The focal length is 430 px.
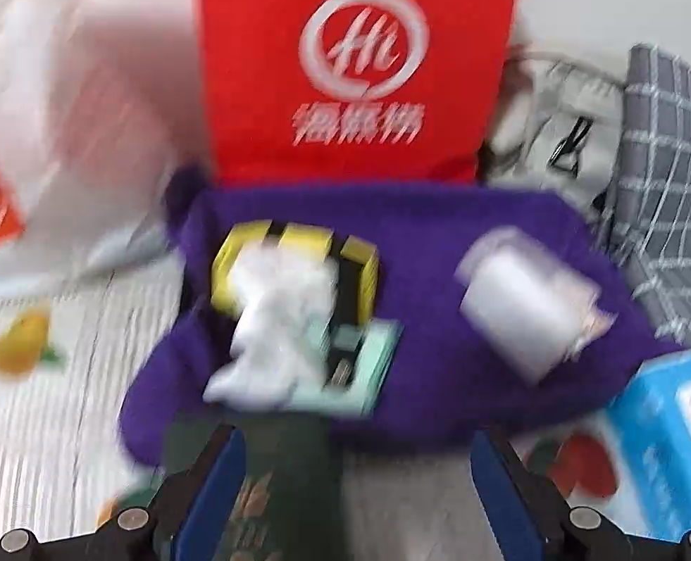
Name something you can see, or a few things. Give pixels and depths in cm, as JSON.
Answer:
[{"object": "dark green box", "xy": [260, 545], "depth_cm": 14.3}]

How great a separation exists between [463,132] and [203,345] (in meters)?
0.26

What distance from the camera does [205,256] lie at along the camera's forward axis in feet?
0.95

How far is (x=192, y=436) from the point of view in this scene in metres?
0.17

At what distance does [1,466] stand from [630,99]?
557mm

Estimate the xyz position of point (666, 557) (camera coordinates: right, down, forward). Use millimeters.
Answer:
(63, 53, 54)

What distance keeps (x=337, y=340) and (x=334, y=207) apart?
13.2 centimetres

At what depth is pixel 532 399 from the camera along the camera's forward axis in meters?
0.23

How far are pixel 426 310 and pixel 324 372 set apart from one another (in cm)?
9.9

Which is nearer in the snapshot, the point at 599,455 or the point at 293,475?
the point at 293,475

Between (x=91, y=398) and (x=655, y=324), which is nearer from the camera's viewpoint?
(x=91, y=398)

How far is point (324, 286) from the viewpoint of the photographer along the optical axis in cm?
26.4

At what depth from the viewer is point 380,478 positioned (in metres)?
0.23

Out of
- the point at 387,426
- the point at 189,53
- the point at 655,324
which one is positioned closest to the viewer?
the point at 387,426

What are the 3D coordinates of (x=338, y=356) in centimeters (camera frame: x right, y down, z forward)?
(-0.4, 4.5, 25.5)

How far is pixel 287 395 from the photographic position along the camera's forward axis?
0.24m

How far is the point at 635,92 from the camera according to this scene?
28.6 cm

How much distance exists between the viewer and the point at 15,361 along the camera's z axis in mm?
251
